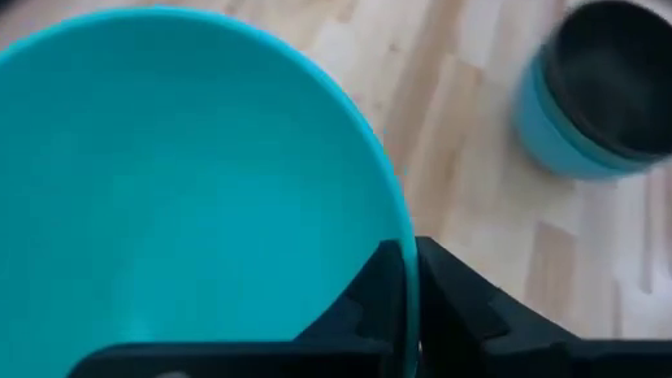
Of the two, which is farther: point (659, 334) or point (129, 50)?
point (659, 334)

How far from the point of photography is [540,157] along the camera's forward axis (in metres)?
0.375

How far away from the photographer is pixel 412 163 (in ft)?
1.263

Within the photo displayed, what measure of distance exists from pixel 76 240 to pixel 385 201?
0.347ft

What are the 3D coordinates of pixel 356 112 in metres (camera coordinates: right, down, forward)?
(0.005, -0.018, 0.098)

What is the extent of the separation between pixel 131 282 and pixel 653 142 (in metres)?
0.396

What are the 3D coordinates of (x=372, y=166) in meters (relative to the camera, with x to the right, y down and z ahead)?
(0.009, -0.005, 0.102)

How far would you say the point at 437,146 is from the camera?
0.397 metres

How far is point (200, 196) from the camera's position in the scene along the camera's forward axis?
5.73 inches

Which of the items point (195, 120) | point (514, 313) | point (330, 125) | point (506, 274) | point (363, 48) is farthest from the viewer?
point (363, 48)

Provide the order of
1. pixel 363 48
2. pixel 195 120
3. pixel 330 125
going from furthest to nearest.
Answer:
pixel 363 48 → pixel 195 120 → pixel 330 125

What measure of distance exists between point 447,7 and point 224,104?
1.388 ft

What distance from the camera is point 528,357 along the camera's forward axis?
44 mm

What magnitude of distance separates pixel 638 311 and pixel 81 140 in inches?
18.00

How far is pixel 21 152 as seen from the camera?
128 millimetres

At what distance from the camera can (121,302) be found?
149 millimetres

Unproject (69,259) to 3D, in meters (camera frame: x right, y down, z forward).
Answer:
(-0.086, 0.023, 0.143)

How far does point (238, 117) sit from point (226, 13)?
31.6 centimetres

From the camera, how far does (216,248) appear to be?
14.8 cm

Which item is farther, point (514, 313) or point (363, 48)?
point (363, 48)

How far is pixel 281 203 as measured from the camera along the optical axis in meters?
0.138

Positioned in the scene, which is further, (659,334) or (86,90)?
(659,334)

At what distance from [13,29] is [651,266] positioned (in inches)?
24.10
